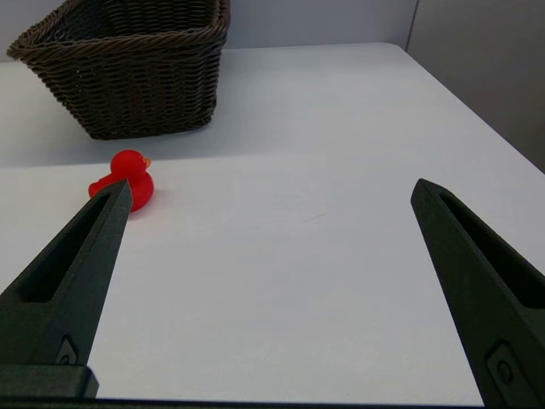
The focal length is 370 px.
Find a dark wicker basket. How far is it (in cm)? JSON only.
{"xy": [123, 54], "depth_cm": 29.9}
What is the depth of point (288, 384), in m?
0.178
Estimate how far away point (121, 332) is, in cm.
20.4
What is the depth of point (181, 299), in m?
0.220
